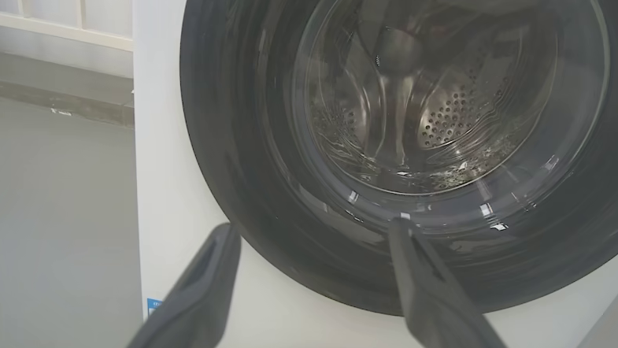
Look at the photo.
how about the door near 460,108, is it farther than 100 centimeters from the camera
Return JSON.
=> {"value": false}
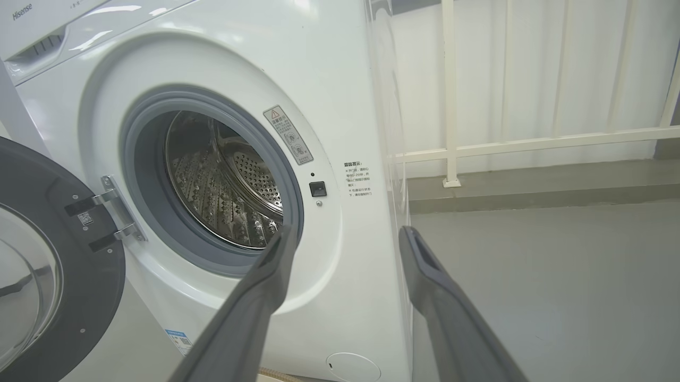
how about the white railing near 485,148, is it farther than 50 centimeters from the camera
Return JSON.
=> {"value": true}
